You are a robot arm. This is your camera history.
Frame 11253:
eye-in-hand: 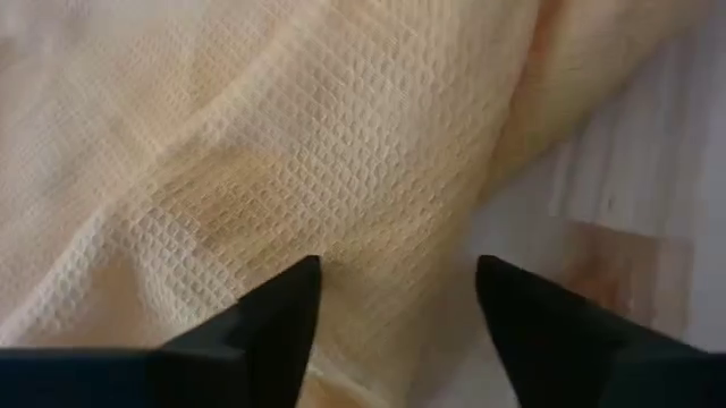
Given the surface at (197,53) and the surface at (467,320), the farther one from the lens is the surface at (197,53).
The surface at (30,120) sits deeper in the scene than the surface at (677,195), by 2 inches.
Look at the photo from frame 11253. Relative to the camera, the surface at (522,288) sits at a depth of 3 inches.
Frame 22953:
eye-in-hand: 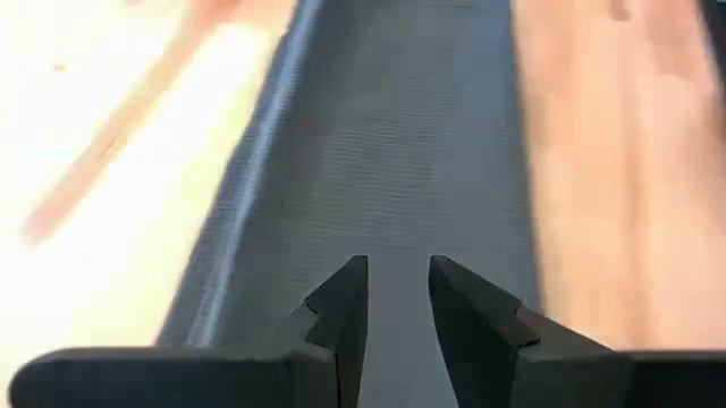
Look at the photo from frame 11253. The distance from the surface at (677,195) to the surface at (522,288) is 3 inches.
